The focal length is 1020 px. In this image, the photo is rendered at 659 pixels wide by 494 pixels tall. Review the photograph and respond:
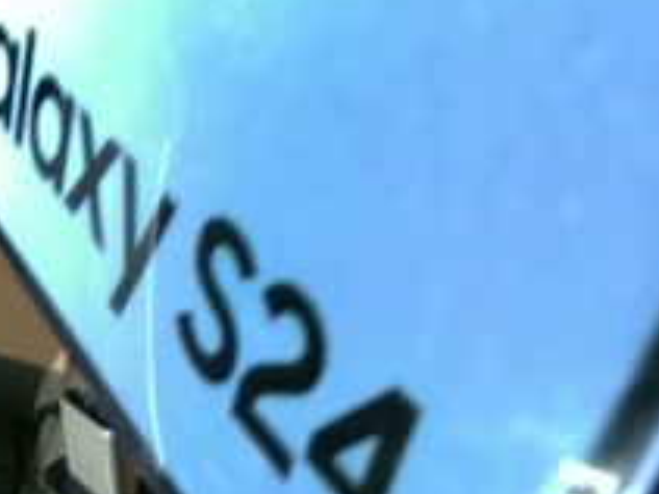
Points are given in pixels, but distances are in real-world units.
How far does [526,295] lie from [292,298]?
0.043ft

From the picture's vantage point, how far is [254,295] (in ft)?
0.165

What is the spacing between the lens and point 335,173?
0.046 metres

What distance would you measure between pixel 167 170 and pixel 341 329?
0.056 ft

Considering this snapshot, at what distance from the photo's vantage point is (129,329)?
0.060 m

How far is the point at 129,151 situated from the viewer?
60 mm

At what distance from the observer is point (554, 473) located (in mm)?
37

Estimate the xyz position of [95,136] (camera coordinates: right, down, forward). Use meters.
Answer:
(-0.015, -0.007, 0.064)

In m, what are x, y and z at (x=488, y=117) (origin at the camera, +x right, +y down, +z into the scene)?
(0.006, -0.005, 0.040)

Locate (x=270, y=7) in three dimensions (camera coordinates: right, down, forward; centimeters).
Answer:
(-0.3, -1.1, 5.1)

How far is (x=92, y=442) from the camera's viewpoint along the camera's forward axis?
8.1 cm

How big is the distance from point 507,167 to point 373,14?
0.033 ft

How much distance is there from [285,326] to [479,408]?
0.47 inches

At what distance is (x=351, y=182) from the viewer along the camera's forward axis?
0.045m

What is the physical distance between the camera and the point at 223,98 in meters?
0.053

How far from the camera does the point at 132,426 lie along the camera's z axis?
6.0 centimetres
